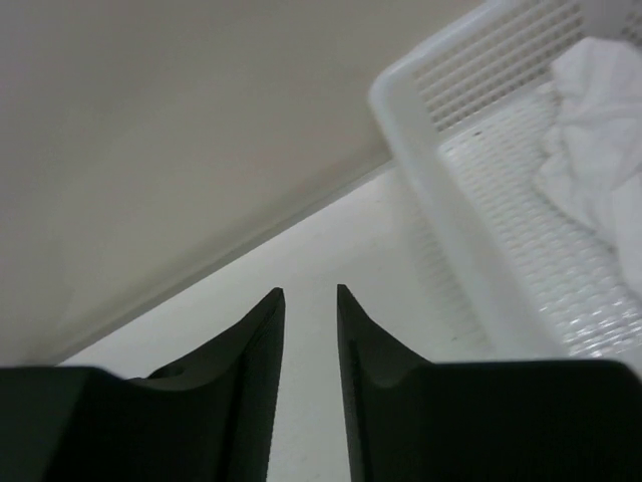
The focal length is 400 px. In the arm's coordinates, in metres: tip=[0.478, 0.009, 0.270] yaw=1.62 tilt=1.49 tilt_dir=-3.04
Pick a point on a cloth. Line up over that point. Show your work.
Cloth: at (589, 176)
Spot straight below the gripper: (472, 412)
Offset right in the picture ≈ 0.147 m
Offset up in the picture ≈ 0.183 m
Picture right, in the arm's axes = (cos(yaw), sin(yaw)) = (cos(1.62), sin(1.62)) = (-0.049, 0.999)
Picture up, in the arm's axes = (-sin(yaw), cos(yaw)) = (-0.999, -0.049)
Move = offset right × picture right + offset up × picture up = 0.147 × (-0.049, 0.999) + 0.183 × (-0.999, -0.049) = (-0.190, 0.138) m
Goal = tip + move = (0.478, 0.009) + (-0.190, 0.138) = (0.288, 0.147) m
Distance to move = √((-0.190)² + 0.138²) = 0.235 m
Lined up before moving (within 0.02 m)? 0.235 ≥ 0.02, so no
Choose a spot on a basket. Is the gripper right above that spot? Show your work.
Basket: at (462, 114)
Spot straight below the gripper: (472, 412)
Offset right in the picture ≈ 0.064 m, after correcting for the viewing angle (in raw pixels, the point is left of the landing spot)
Offset up in the picture ≈ 0.284 m
Picture right, in the arm's axes = (cos(yaw), sin(yaw)) = (cos(1.62), sin(1.62)) = (-0.049, 0.999)
Picture up, in the arm's axes = (-sin(yaw), cos(yaw)) = (-0.999, -0.049)
Move = offset right × picture right + offset up × picture up = 0.064 × (-0.049, 0.999) + 0.284 × (-0.999, -0.049) = (-0.287, 0.050) m
Goal = tip + move = (0.478, 0.009) + (-0.287, 0.050) = (0.191, 0.059) m
Distance to move = √((-0.287)² + 0.050²) = 0.291 m
Lined up (within 0.02 m)? 0.291 ≥ 0.02, so no
